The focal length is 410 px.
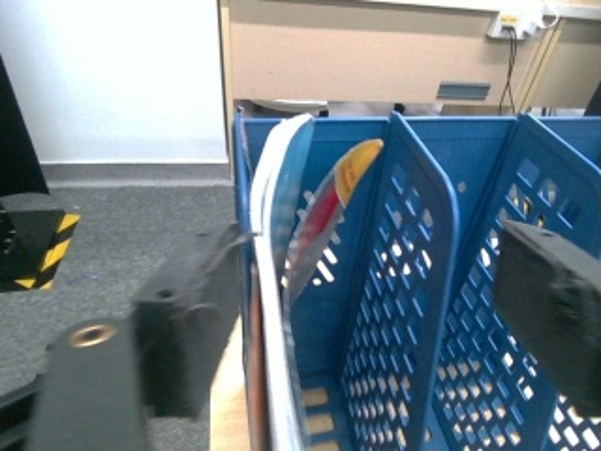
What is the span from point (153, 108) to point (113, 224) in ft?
1.409

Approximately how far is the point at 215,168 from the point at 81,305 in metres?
0.704

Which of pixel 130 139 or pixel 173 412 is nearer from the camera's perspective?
pixel 173 412

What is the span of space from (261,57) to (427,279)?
4.524 ft

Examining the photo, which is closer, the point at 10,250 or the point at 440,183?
the point at 440,183

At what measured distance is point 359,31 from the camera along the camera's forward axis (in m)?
1.397

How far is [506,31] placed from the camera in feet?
4.703

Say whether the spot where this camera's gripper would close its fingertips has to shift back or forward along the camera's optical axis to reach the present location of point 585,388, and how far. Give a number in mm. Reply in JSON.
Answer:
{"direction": "back", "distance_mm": 45}

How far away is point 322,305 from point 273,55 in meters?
1.280

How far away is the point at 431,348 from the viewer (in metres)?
0.189

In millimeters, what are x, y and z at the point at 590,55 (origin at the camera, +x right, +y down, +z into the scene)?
(1165, -684, 1553)

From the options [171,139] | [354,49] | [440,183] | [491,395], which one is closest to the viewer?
[440,183]

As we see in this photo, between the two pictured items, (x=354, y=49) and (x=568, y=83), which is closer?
(x=354, y=49)

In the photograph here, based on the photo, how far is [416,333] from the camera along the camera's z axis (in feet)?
0.673

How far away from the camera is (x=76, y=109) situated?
144.1 cm

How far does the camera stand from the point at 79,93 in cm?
140.5

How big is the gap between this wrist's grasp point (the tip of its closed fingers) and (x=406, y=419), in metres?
0.158

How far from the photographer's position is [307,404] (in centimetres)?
36.9

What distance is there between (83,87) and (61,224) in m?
0.466

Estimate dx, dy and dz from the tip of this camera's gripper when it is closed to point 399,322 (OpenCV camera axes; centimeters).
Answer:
(3.9, 4.7, 11.5)

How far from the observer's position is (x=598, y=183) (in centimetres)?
18.1

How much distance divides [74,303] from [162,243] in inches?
12.26

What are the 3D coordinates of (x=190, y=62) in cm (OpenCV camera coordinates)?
(-36.4, -54.2, 138.0)

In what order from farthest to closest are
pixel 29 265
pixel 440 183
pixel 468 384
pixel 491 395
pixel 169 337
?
pixel 29 265, pixel 468 384, pixel 491 395, pixel 440 183, pixel 169 337

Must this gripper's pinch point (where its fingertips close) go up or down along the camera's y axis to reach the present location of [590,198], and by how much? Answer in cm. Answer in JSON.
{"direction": "up", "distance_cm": 2.1}

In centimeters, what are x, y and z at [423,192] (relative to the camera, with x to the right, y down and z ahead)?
(5.7, -1.5, 18.4)

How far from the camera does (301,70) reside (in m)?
1.463
